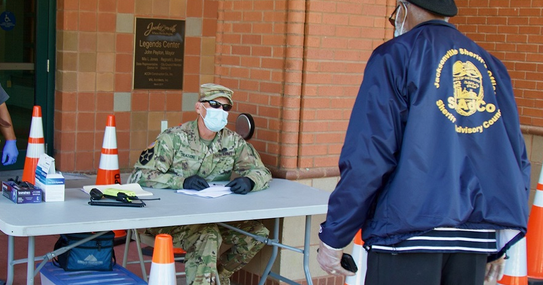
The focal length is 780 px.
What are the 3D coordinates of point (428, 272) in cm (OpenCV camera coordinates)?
(57, 47, 285)

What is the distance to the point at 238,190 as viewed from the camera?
4.86 m

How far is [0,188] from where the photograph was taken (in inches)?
327

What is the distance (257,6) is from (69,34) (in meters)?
3.61

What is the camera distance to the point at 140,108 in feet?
30.2

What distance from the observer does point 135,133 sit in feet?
30.3

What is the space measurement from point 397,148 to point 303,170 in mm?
2773

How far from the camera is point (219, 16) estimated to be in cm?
611

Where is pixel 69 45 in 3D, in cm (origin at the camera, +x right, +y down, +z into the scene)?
(-226, -109, 864)

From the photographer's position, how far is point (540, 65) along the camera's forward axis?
7.86 meters

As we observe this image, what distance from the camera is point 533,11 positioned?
26.0 ft

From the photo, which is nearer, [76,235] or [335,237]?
[335,237]

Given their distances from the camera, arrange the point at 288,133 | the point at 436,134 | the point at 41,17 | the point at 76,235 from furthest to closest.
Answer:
the point at 41,17 → the point at 288,133 → the point at 76,235 → the point at 436,134

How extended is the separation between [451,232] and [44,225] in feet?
6.47

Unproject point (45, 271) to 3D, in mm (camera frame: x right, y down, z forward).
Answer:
(-1321, 757, 4487)

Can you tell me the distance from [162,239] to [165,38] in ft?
19.0

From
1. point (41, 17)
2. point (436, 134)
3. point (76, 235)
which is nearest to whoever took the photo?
point (436, 134)

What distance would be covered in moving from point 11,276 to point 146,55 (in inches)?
207

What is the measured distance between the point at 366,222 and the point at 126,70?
652 cm

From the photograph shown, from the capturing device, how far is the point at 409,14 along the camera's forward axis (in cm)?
306

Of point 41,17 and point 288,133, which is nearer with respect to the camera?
point 288,133

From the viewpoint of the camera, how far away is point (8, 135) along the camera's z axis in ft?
17.9

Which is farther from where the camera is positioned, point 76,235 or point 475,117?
point 76,235
